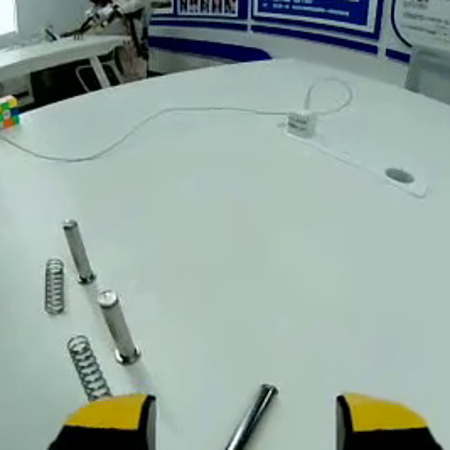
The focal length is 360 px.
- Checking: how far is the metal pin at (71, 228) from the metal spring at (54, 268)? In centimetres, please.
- 5.6 cm
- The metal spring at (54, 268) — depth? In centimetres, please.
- 26.3 cm
